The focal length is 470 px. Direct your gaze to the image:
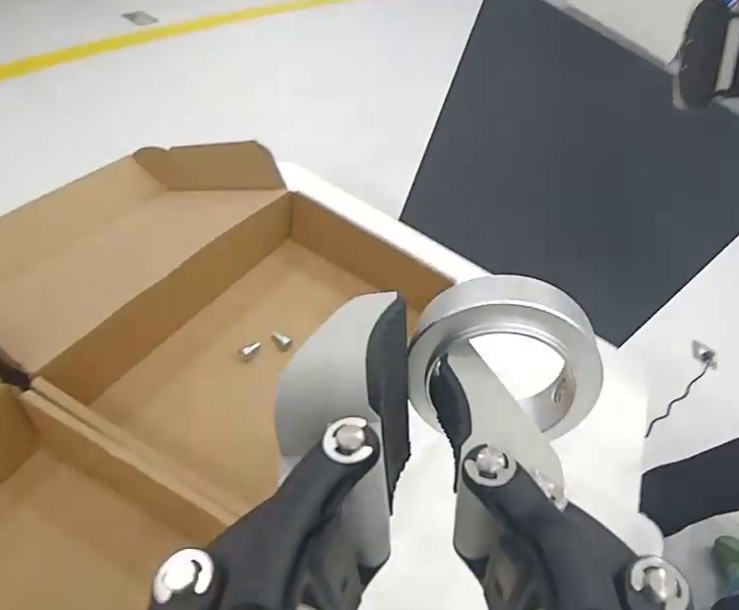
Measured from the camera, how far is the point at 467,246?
4.353 ft

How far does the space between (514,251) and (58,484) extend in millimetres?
1139

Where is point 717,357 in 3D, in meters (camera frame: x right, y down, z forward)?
(1.497, 0.219, 1.847)

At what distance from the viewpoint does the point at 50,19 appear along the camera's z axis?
221.2cm

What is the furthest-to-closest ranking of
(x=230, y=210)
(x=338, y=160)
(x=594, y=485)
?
(x=338, y=160) > (x=230, y=210) > (x=594, y=485)

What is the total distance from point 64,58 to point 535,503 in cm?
256.0

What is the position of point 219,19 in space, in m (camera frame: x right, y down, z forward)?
(-0.805, -1.539, 2.687)

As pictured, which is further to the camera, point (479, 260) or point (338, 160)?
point (338, 160)

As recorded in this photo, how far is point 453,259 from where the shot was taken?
0.647 metres

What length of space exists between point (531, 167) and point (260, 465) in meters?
0.976

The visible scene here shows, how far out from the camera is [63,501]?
343mm

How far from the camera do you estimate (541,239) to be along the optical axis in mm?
1202

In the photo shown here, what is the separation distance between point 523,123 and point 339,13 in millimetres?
2730

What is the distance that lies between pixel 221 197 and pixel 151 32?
7.587 ft

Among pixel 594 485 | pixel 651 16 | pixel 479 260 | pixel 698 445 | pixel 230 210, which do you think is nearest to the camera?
pixel 594 485

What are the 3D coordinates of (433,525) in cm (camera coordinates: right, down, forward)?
(5.5, 19.2, 39.1)

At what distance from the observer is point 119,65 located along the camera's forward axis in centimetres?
211.5

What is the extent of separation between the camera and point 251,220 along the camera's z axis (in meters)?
0.505

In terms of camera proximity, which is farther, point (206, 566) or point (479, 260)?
point (479, 260)

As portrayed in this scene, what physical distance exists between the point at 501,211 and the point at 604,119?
1.061 feet

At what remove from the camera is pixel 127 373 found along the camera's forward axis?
0.426 metres

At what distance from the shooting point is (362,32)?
317.6cm

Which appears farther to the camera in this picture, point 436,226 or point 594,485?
point 436,226
